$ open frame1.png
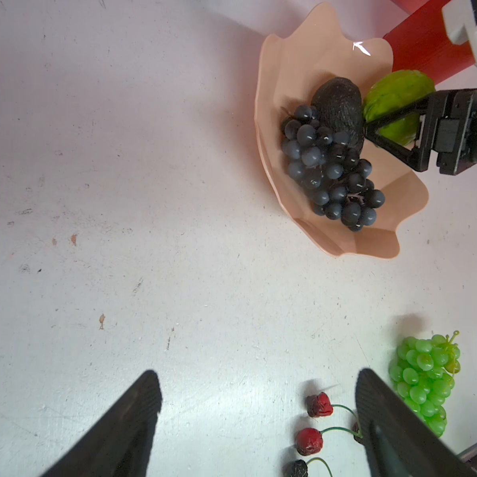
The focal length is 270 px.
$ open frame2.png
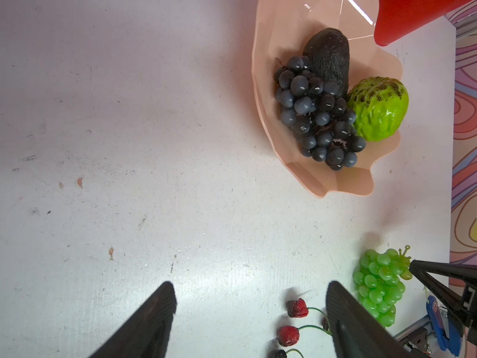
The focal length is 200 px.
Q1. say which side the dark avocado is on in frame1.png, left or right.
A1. right

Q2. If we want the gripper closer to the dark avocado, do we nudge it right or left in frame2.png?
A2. right

